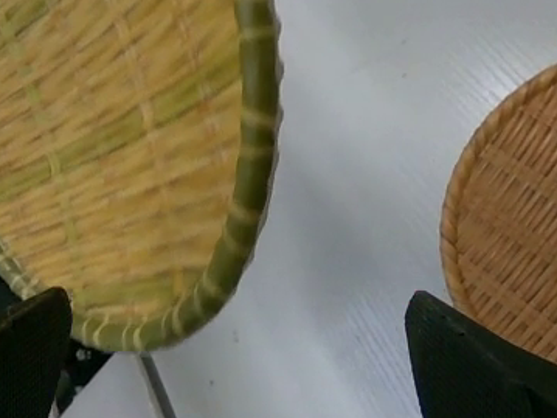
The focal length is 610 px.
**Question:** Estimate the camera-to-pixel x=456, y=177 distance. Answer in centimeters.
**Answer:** 33.1

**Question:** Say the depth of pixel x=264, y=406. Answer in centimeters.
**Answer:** 40.8

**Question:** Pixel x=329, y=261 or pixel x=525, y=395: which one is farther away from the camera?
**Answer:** pixel x=329, y=261

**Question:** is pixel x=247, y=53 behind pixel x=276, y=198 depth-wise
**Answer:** no

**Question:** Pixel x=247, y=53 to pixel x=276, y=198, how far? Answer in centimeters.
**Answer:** 32.8

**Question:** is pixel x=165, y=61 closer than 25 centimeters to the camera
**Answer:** yes

